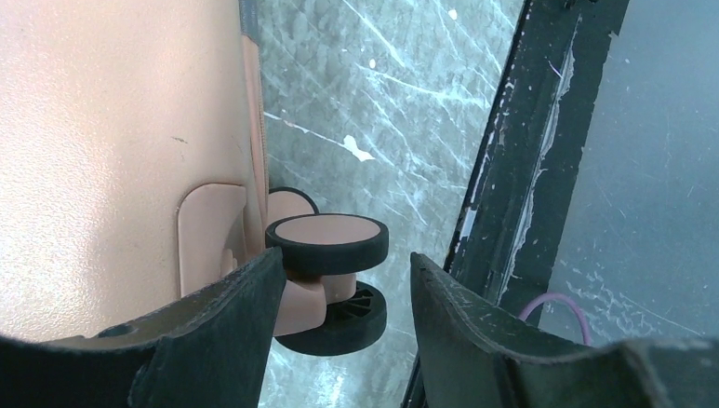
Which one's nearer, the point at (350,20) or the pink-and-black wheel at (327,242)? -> The pink-and-black wheel at (327,242) is closest.
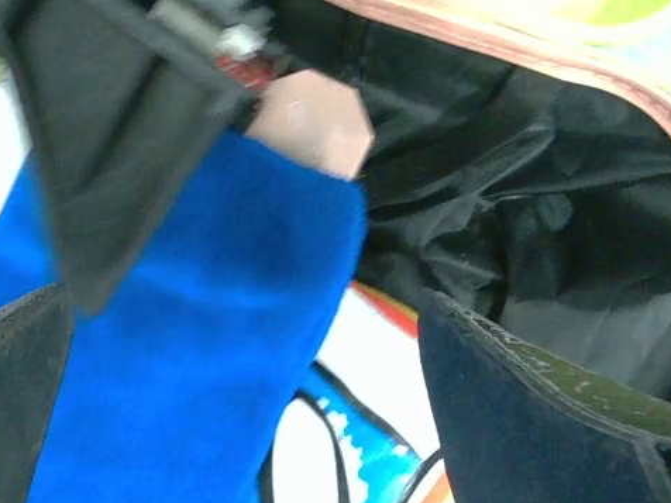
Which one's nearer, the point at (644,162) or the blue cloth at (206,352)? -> The blue cloth at (206,352) is closest.
